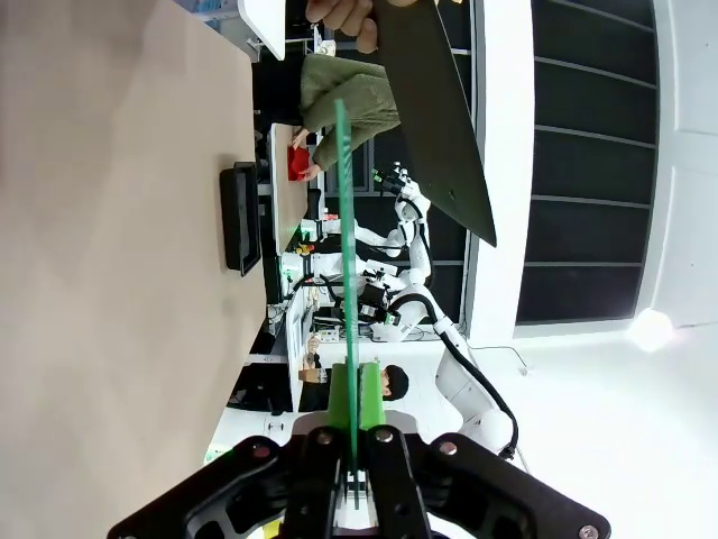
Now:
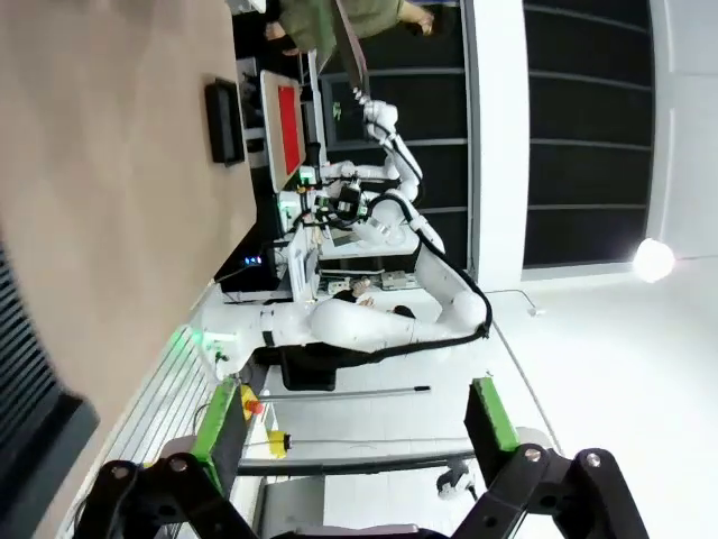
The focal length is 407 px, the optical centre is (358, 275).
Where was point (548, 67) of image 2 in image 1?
[553, 123]
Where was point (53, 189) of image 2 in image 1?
[22, 420]
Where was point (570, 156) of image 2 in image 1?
[569, 213]
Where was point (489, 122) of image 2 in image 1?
[492, 177]
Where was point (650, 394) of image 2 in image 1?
[640, 457]
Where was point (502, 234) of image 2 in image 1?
[496, 290]
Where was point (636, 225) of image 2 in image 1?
[630, 283]
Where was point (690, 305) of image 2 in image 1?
[681, 365]
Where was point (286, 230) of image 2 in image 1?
[286, 294]
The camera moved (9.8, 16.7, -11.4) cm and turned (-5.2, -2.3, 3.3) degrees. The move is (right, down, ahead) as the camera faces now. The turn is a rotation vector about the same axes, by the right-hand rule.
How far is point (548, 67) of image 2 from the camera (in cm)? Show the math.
Same point in image 1: (553, 123)
Lens distortion: too large to triangulate
Depth by eye ≈ 412.4 cm
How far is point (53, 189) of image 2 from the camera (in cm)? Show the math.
Same point in image 1: (22, 420)
Lens distortion: too large to triangulate
Depth by eye ≈ 30.6 cm
